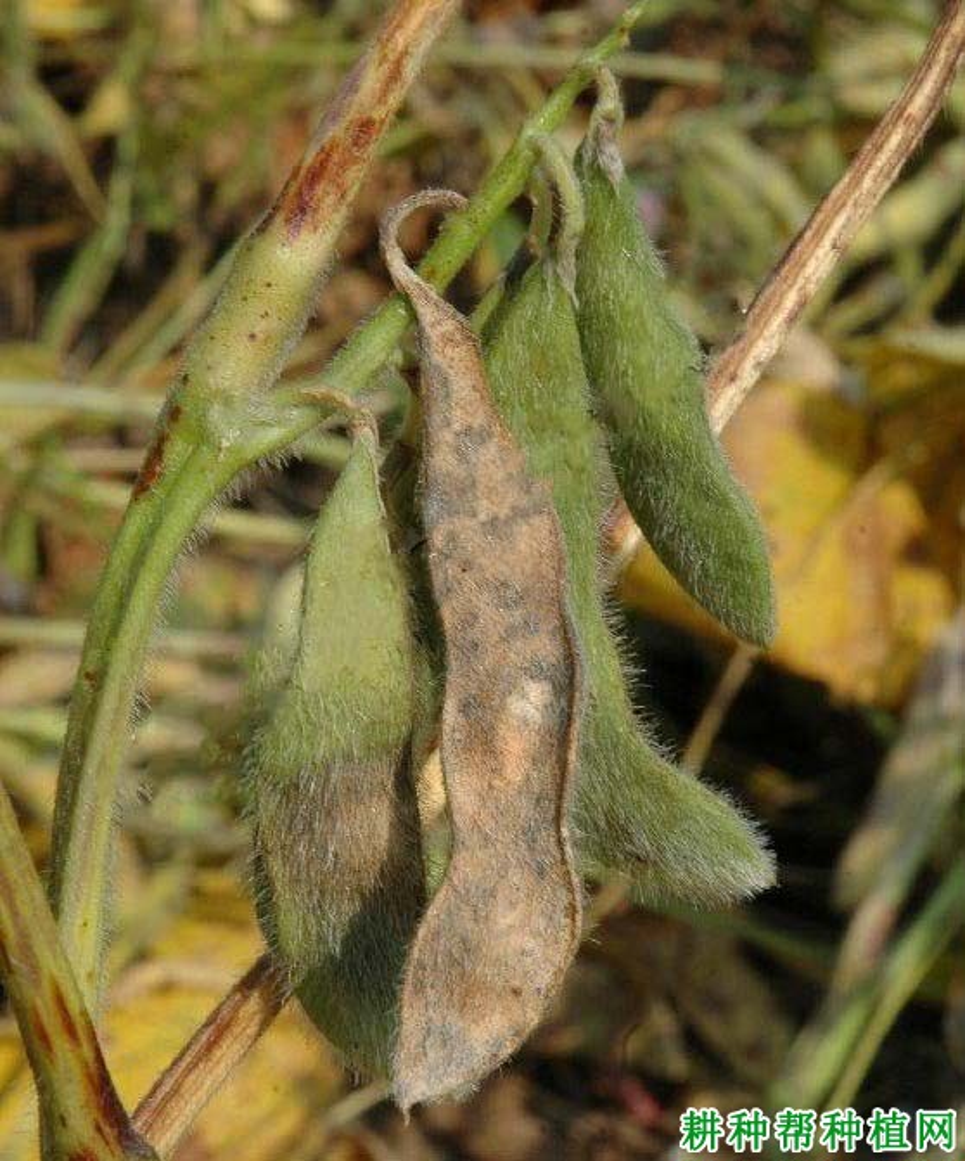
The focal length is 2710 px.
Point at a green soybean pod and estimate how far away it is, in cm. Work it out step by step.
Location: (609, 732)
Edge pixels: (521, 281), (682, 898)
Apparent size = √((682 − 521)² + (898 − 281)²) = 638 px
Physical size ≈ 3.8 cm
Distance = focal length × physical size / apparent size = 2710 × 3.8 / 638 = 16.1 cm
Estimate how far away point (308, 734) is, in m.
0.155
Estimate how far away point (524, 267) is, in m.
0.162
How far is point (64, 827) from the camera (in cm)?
15.7
